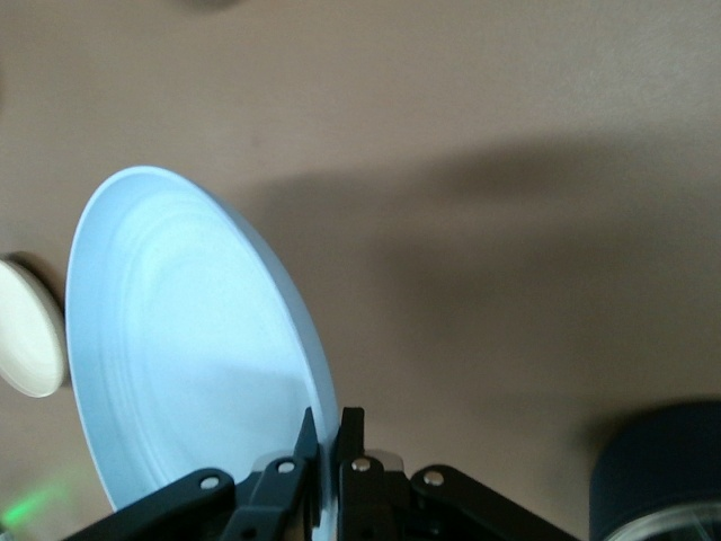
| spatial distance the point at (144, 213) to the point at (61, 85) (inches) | 13.3 |
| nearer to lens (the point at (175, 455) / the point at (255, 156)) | point at (175, 455) |
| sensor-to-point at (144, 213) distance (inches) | 7.8 |
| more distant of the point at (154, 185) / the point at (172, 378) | point at (172, 378) |
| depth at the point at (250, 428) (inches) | 8.3 |
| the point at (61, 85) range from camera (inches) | 16.7 |
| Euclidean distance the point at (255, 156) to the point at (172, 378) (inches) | 7.4 |
